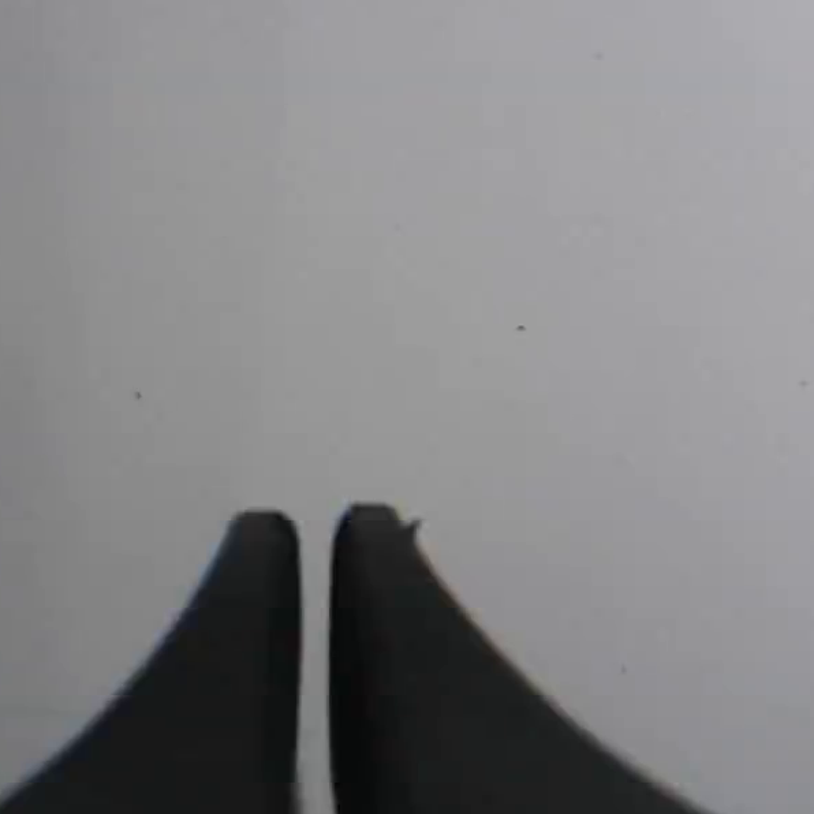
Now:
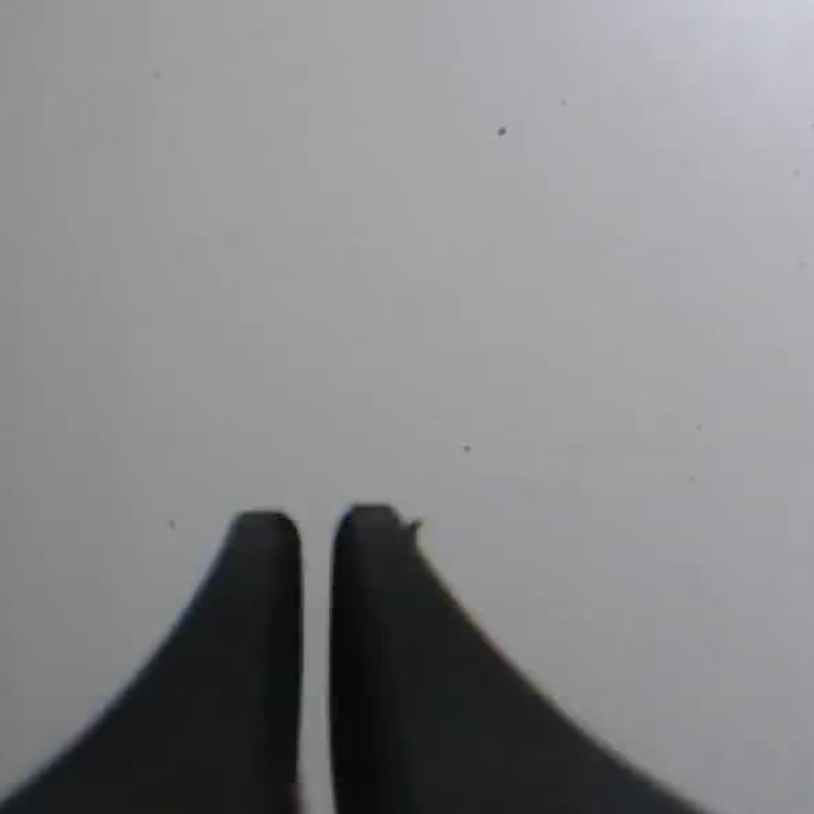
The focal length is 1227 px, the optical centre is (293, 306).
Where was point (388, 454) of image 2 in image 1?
[418, 330]
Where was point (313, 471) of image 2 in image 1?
[321, 346]
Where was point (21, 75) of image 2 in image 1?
out of view
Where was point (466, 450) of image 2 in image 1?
[518, 331]
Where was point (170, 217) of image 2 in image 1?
out of view
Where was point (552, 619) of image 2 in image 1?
[603, 541]
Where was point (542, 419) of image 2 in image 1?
[620, 299]
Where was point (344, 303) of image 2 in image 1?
[378, 133]
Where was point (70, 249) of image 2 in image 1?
[15, 33]
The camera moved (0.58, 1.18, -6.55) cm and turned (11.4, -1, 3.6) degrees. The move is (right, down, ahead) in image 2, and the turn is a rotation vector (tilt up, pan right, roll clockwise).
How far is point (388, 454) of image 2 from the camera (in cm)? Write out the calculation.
Match in image 1: (418, 330)
Lens distortion: small
Without the rotation = (418, 330) rotated by (-11.4, 1, -3.6) degrees = (452, 570)
Disparity in y = 570 - 454 = 116 px
Pixels from centre = 570 - 306 = 264 px
Depth = (focal length * move down - pixels from centre * move ahead) / disparity = (1227 * 1.18 - 264 * (-6.55)) / 116 = (1447.86 - (-1729.2)) / 116 = 3177.06 / 116 = 27.4 cm
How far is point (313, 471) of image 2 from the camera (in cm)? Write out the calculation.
Match in image 1: (321, 346)
Lens distortion: small
Without the rotation = (321, 346) rotated by (-11.4, 1, -3.6) degrees = (354, 593)
Disparity in y = 593 - 471 = 122 px
Pixels from centre = 593 - 306 = 287 px
Depth = (focal length * move down - pixels from centre * move ahead) / disparity = (1227 * 1.18 - 287 * (-6.55)) / 122 = (1447.86 - (-1879.85)) / 122 = 3327.71 / 122 = 27.3 cm
